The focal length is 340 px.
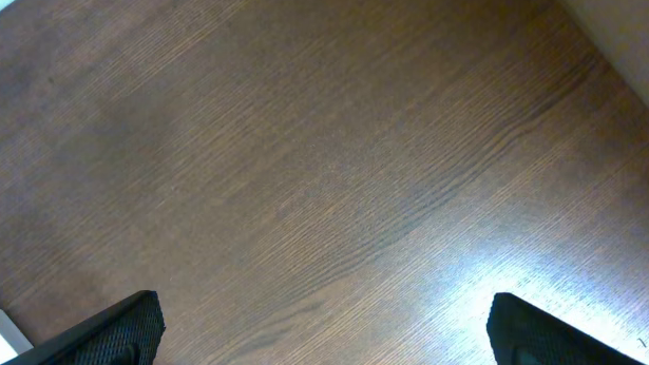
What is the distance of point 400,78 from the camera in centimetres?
33.6

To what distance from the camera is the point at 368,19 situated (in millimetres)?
340

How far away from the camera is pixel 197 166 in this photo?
0.326 m

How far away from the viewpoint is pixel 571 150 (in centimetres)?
33.4

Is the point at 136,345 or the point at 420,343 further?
the point at 420,343

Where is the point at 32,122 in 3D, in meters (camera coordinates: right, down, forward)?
(-0.284, -0.058, 0.326)

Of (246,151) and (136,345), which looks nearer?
(136,345)

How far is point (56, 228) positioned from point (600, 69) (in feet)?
1.814

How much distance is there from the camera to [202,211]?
32.3 centimetres

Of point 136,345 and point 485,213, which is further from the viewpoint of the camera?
point 485,213

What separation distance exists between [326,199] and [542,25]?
0.913 feet

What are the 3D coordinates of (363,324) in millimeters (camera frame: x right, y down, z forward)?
(36, 133, 319)

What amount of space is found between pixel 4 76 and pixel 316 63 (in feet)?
1.001

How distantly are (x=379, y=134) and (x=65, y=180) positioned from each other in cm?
30.5

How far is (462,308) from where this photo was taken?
0.322m

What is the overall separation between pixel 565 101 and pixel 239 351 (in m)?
0.396

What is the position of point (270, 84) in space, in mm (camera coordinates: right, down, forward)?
(-53, -95, 333)

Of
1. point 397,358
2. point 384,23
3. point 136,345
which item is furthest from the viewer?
point 384,23

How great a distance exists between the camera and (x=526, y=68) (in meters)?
0.339

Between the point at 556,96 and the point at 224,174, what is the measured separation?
0.334 meters

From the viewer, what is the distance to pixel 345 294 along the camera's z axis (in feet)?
1.052

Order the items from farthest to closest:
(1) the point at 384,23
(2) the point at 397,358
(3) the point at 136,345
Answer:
(1) the point at 384,23
(2) the point at 397,358
(3) the point at 136,345

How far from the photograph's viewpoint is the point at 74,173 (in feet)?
1.062
